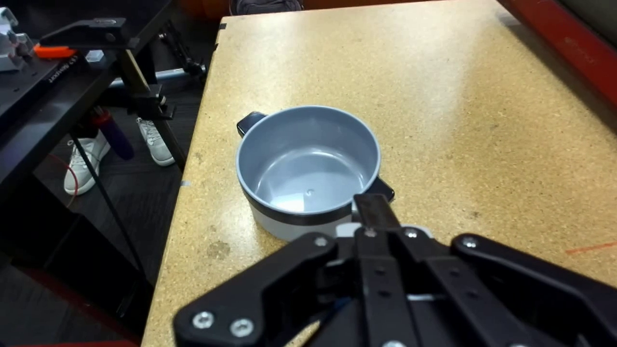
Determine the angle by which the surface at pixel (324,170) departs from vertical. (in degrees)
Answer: 88°
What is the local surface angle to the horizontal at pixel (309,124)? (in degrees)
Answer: 84°
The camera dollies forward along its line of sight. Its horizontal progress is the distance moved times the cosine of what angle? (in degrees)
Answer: 50°
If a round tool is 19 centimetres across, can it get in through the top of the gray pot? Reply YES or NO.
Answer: NO
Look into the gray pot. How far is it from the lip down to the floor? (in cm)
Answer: 6 centimetres
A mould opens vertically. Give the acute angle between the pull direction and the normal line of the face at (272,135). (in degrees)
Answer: 86°
